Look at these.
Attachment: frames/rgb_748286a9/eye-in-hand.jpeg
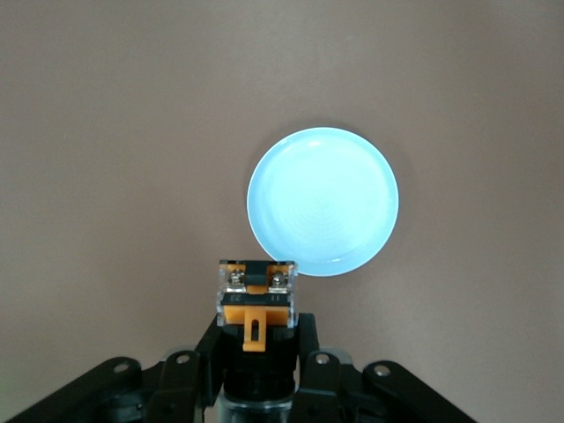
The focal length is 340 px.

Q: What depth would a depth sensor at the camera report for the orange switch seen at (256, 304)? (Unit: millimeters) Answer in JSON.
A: {"estimate_mm": 128}
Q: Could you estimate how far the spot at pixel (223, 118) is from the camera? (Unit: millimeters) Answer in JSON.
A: {"estimate_mm": 425}
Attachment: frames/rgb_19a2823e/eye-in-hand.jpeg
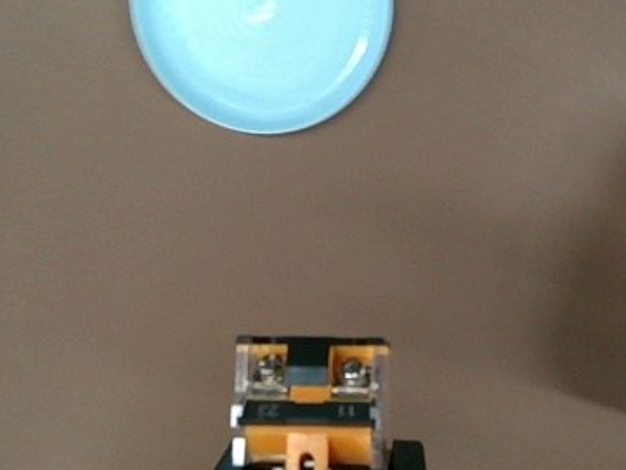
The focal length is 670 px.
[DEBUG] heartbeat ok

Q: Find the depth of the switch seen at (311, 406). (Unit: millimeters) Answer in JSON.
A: {"estimate_mm": 130}
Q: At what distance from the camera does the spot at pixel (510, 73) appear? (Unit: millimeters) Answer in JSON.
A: {"estimate_mm": 519}
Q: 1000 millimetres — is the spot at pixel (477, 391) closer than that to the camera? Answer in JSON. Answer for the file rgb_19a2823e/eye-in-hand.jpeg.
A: {"estimate": true}
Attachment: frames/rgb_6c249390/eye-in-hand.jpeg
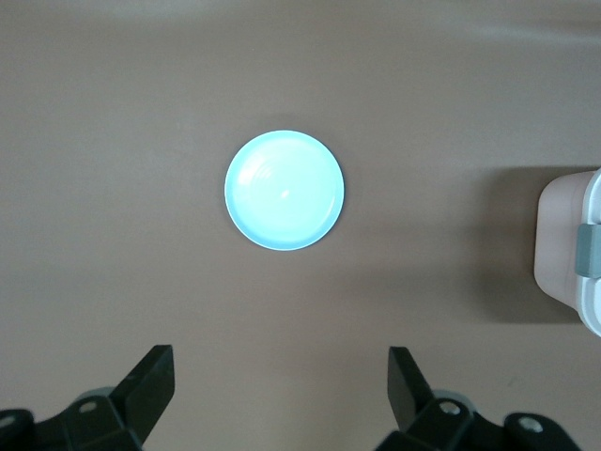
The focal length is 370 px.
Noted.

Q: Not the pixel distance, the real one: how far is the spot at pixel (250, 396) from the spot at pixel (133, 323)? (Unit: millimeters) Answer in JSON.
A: {"estimate_mm": 232}
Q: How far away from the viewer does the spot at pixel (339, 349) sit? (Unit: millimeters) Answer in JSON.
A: {"estimate_mm": 610}
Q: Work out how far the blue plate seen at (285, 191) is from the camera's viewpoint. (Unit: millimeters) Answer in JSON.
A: {"estimate_mm": 579}
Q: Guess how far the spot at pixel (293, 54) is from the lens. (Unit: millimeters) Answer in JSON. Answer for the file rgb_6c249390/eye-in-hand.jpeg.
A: {"estimate_mm": 563}
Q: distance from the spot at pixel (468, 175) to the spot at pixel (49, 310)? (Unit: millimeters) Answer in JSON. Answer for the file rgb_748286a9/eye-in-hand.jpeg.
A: {"estimate_mm": 599}
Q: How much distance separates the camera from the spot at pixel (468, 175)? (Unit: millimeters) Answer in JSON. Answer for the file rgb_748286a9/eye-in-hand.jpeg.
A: {"estimate_mm": 426}
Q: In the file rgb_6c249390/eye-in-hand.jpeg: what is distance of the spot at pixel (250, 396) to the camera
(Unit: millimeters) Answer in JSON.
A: {"estimate_mm": 619}
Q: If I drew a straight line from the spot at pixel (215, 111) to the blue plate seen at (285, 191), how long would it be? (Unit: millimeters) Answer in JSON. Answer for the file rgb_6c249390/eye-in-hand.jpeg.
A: {"estimate_mm": 167}
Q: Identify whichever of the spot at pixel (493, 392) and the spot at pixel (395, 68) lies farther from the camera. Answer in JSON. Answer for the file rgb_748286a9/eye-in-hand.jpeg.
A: {"estimate": "spot at pixel (493, 392)"}
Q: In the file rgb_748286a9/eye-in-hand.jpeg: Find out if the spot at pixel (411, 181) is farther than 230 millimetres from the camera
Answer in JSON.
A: {"estimate": true}
